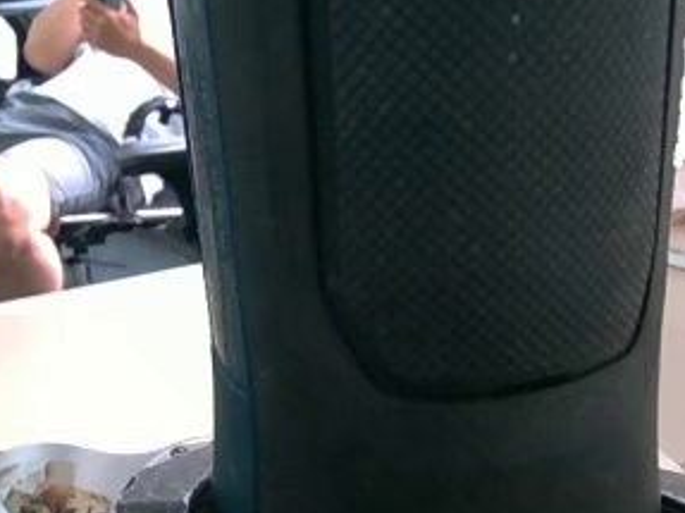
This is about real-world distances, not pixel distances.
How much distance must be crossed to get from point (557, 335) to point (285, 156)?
0.072ft

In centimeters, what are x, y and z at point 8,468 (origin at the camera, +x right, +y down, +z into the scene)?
(-9.8, 6.2, 27.1)

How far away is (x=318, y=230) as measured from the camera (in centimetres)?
6.3

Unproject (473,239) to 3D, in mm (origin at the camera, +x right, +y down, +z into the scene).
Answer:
(9, -1, 62)

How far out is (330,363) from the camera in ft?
0.213

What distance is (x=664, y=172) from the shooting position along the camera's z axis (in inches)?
2.65

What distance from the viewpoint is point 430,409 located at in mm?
64

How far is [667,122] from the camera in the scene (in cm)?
6.6

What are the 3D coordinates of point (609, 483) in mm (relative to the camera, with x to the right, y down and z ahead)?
(20, 17, 69)

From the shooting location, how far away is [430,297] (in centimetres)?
6.3

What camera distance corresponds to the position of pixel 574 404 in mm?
66

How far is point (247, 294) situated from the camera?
67mm

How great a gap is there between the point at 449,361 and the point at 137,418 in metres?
0.442

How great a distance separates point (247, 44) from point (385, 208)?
0.014m

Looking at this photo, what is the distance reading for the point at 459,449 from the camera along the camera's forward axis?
0.213 ft
